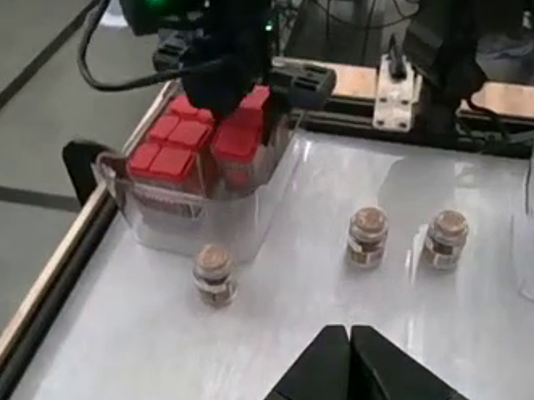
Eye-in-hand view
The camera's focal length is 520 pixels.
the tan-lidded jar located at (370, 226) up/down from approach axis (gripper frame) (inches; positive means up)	-3.7
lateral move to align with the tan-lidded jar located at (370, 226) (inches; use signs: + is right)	2.2
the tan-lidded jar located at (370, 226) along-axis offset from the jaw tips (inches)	16.4
